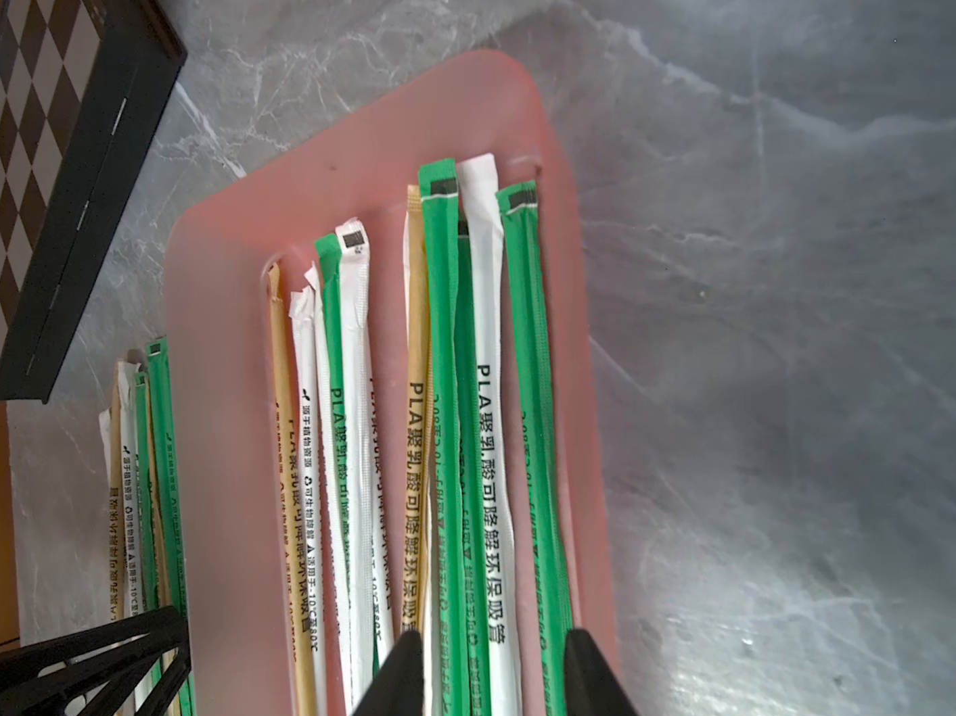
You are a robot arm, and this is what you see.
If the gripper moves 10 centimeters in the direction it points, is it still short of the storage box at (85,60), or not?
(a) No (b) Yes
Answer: (b) Yes
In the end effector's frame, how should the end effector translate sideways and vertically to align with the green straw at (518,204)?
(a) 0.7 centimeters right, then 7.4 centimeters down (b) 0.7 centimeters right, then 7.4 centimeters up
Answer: (b) 0.7 centimeters right, then 7.4 centimeters up
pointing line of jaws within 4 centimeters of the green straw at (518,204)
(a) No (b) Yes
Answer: (a) No
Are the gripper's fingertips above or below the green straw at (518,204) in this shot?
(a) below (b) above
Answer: (a) below
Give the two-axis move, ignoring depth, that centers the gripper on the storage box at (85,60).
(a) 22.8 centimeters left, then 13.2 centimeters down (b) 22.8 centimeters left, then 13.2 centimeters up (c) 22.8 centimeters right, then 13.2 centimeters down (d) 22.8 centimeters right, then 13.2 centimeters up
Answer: (b) 22.8 centimeters left, then 13.2 centimeters up
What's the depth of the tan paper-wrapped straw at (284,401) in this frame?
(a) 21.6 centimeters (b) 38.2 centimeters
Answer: (a) 21.6 centimeters
